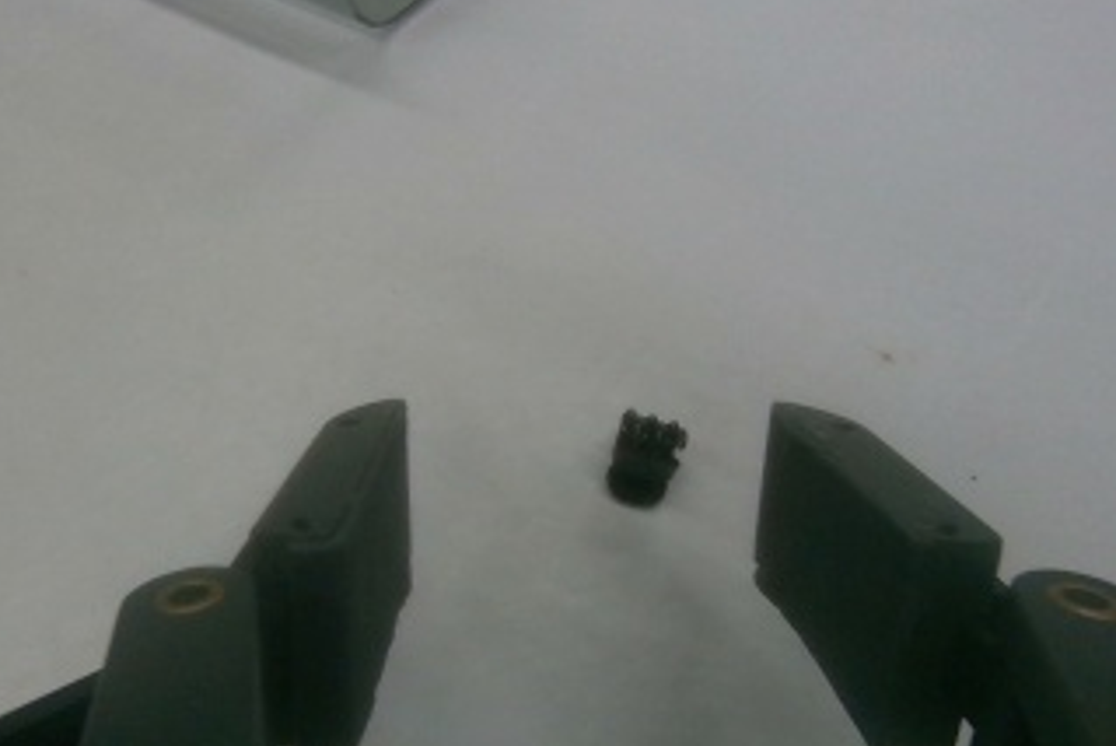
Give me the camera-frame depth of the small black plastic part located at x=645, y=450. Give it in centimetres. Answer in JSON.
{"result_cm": 12.6}
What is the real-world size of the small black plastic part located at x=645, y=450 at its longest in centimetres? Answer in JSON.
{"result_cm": 1.5}
